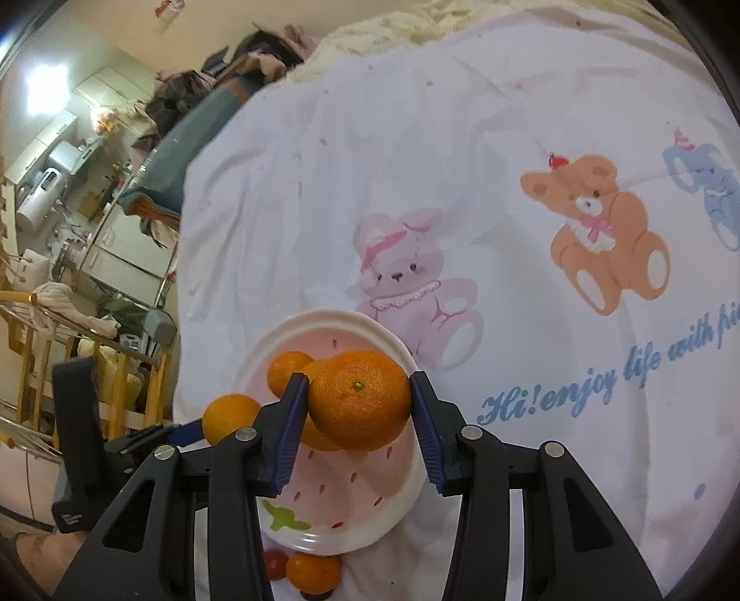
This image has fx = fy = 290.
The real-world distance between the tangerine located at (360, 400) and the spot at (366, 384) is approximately 7 millimeters.
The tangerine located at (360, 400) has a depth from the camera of 104 millimeters.
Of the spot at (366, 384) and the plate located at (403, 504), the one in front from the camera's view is the spot at (366, 384).
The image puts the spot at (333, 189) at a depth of 298 millimeters.
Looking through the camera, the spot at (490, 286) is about 178 millimeters away.
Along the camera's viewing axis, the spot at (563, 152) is 170 millimeters out.
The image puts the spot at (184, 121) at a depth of 424 millimeters.
